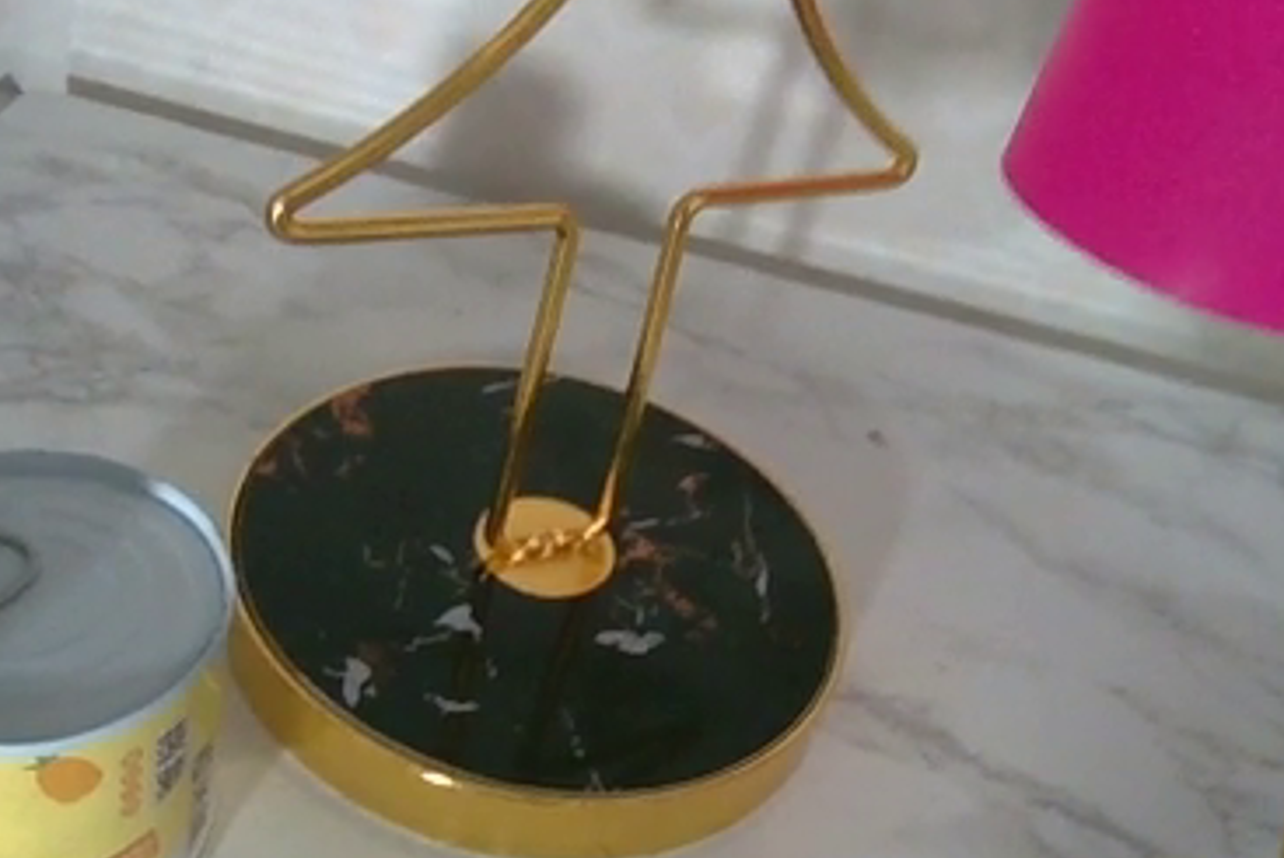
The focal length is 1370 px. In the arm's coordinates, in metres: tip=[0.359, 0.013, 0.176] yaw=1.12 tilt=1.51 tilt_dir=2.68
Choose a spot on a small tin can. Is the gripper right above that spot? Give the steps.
Small tin can: at (19, 607)
Going straight down, the gripper lands: below the image
Gap right in the image ≈ -0.084 m
Gap up in the image ≈ 0.113 m
Image right, in the arm's axes = (cos(yaw), sin(yaw)) = (cos(1.12), sin(1.12)) = (0.436, 0.900)
Image up, in the arm's axes = (-sin(yaw), cos(yaw)) = (-0.900, 0.436)
Move = gap right × image right + gap up × image up = -0.084 × (0.436, 0.900) + 0.113 × (-0.900, 0.436) = (-0.138, -0.026) m
New position = tip + move = (0.359, 0.013) + (-0.138, -0.026) = (0.221, -0.013) m
Length of the move = √((-0.138)² + (-0.026)²) = 0.140 m
Lined up (within 0.02 m)? 0.140 ≥ 0.02, so no
